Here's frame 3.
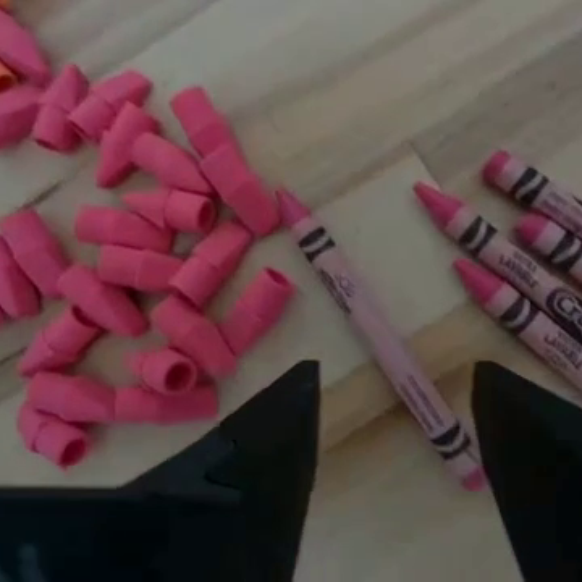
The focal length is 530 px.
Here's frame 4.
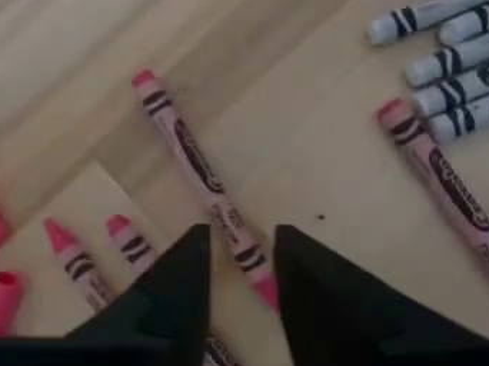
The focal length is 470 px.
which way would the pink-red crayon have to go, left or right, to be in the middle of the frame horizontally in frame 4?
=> left
